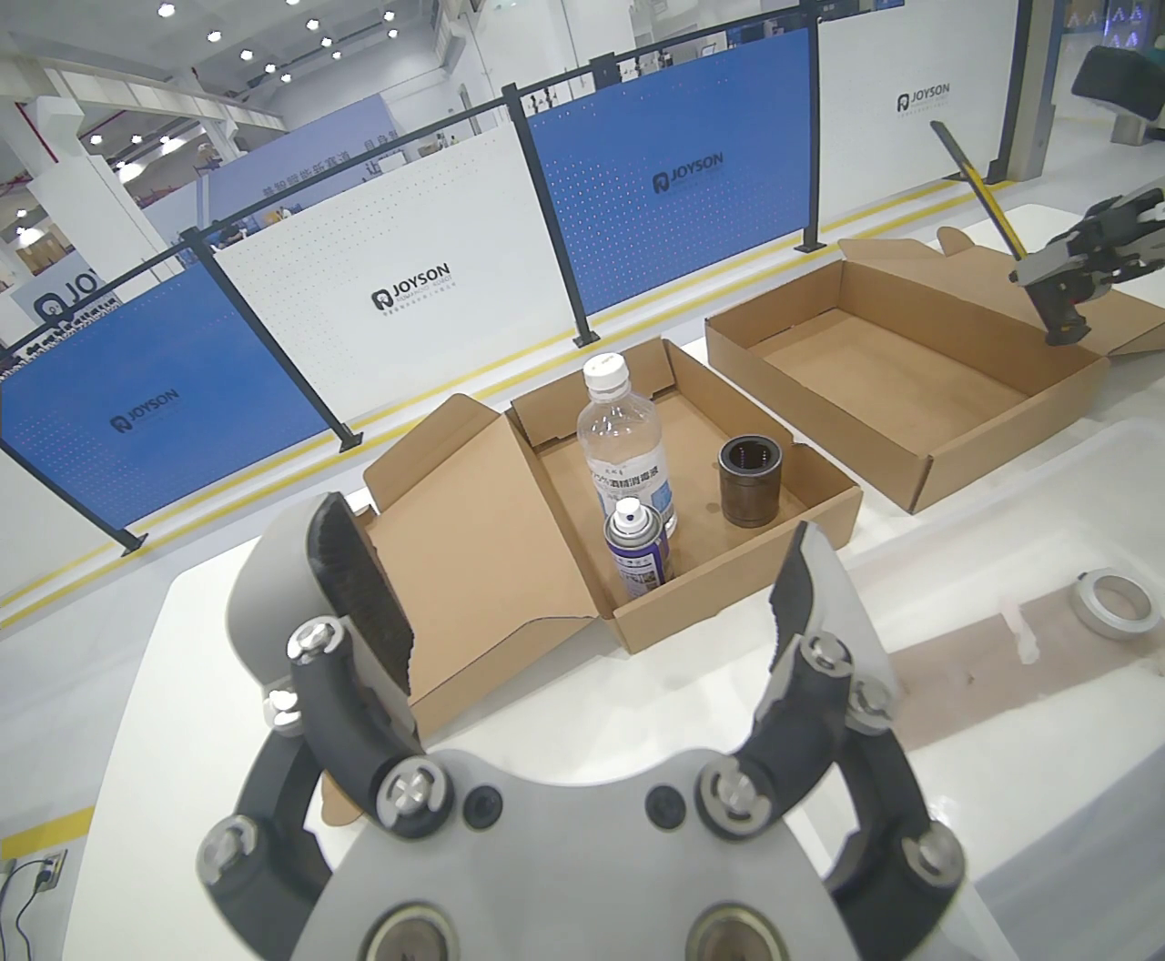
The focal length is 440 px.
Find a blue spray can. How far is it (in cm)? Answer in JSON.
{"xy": [636, 545], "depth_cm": 30.4}
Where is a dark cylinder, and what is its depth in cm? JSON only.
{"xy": [753, 480], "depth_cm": 35.1}
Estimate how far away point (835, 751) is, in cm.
6.8
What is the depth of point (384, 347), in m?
2.263
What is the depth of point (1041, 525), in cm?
32.0
